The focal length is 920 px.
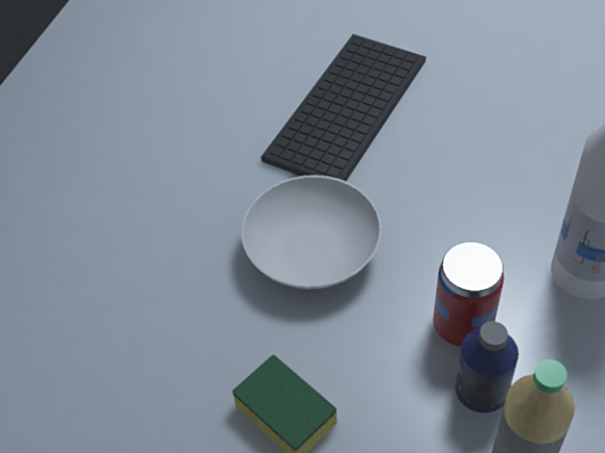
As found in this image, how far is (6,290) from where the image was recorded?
1228 mm

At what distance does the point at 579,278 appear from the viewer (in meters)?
1.15

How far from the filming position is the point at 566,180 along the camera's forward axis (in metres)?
1.30

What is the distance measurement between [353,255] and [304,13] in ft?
1.72

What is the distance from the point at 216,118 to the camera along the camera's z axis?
55.44 inches

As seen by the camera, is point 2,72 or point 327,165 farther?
point 2,72

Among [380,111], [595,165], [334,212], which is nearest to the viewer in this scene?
[595,165]

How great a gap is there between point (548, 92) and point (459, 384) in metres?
0.55

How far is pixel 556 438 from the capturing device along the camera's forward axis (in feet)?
3.01

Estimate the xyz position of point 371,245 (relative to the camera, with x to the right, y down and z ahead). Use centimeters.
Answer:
(9.2, 2.5, 120.7)

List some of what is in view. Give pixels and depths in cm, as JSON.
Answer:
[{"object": "jar", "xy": [467, 291], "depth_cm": 104.3}, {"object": "bottle", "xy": [536, 414], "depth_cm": 90.0}, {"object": "keyboard", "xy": [344, 110], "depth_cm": 138.0}, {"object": "bowl", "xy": [311, 231], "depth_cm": 125.8}]

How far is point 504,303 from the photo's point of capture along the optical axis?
1.18m

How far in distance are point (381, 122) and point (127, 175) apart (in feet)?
1.26

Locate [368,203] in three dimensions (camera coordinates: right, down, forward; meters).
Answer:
(0.088, -0.031, 1.234)

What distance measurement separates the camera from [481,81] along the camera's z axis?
1.43 m

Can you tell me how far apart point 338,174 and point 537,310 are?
0.34 metres

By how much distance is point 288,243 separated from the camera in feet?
4.09
